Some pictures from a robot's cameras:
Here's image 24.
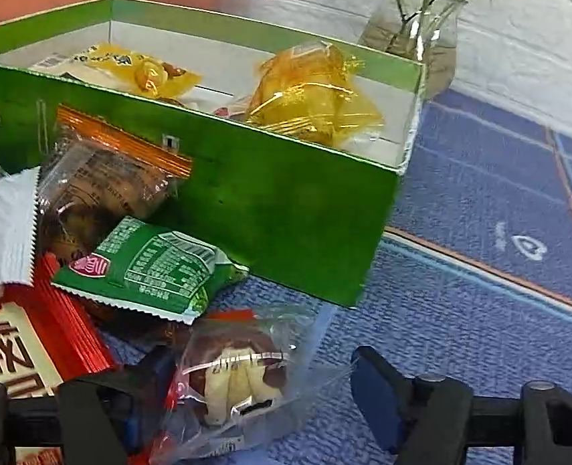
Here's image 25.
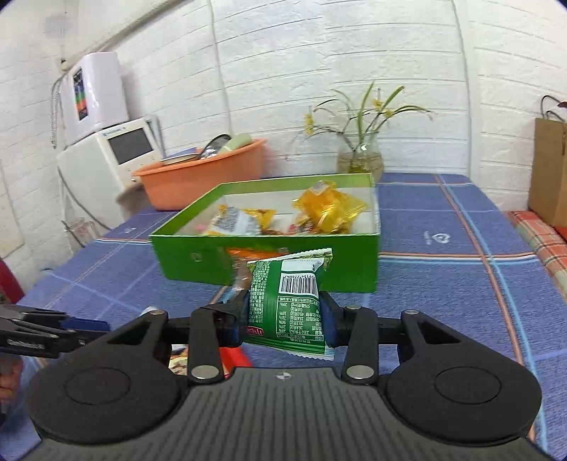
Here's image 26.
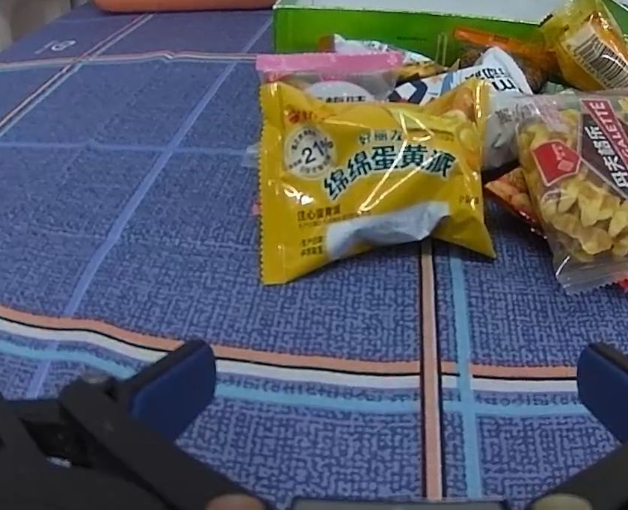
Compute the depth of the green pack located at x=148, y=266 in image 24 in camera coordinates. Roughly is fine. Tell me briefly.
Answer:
It's roughly 17cm from the lens.
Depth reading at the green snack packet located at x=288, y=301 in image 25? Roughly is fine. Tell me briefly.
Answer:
Roughly 12cm.
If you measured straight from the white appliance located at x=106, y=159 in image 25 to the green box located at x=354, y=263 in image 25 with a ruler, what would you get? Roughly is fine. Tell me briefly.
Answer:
I'd say 76cm.
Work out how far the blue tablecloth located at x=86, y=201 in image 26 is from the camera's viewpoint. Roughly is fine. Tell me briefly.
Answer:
Roughly 29cm from the viewpoint.
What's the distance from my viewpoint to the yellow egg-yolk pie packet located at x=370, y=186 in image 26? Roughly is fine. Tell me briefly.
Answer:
Close to 23cm.
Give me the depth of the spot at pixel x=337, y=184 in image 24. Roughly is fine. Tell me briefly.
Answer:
The camera is 19cm from the spot at pixel x=337, y=184 in image 24.
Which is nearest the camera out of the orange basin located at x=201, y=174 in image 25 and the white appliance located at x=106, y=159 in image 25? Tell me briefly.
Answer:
The orange basin is nearer the lens.
